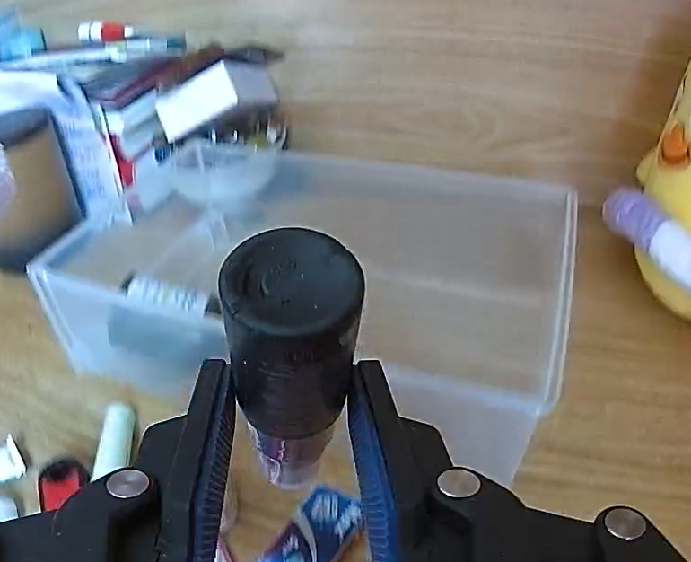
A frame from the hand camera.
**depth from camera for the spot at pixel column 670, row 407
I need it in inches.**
~10 inches

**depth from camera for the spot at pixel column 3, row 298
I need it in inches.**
~15 inches

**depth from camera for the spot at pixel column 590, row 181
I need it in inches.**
~16 inches

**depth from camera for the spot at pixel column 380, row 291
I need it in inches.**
~14 inches

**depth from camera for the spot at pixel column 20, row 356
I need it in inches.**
~13 inches

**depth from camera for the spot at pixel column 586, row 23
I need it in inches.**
~13 inches

